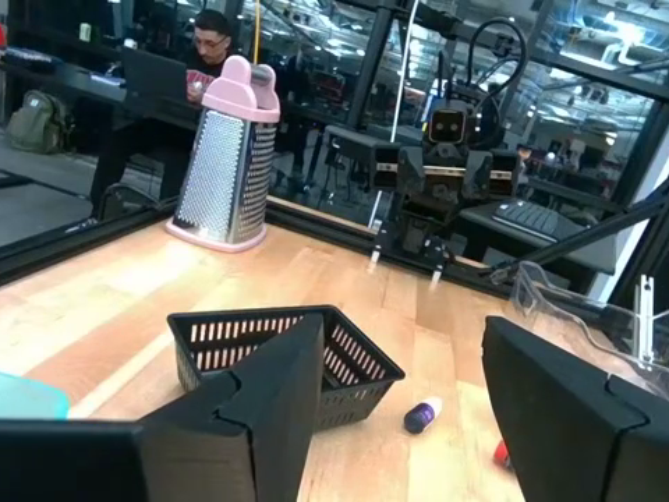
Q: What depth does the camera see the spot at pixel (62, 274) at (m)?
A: Around 0.463 metres
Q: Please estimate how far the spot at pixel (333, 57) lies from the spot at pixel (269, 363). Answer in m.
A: Around 3.726 metres
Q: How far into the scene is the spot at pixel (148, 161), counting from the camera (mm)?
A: Around 2980 millimetres
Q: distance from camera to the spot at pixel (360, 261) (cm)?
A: Around 74.0 centimetres
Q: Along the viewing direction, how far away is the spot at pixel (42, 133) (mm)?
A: Around 3650 millimetres
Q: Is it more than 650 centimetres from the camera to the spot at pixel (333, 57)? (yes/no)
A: No
